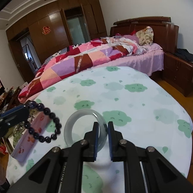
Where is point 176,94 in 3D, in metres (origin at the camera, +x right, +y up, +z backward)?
(1.071, 0.050, -0.881)

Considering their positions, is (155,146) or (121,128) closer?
(155,146)

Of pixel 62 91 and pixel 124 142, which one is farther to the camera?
pixel 62 91

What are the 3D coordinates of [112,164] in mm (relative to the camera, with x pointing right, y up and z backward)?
(26, -121, -127)

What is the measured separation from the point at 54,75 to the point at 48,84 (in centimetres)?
10.4

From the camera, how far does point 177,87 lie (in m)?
0.898

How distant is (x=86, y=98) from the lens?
28.6 cm

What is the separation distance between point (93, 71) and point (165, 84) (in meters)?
1.232

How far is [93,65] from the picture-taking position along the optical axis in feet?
2.888

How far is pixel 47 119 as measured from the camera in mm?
247

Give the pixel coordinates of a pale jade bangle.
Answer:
[83,127]

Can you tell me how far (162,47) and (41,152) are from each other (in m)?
1.650

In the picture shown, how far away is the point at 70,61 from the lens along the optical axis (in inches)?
33.43

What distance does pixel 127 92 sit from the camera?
0.256 meters

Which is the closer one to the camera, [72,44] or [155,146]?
[155,146]

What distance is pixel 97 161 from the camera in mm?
138

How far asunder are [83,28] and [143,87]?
380.1cm

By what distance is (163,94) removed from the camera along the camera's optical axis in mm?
208
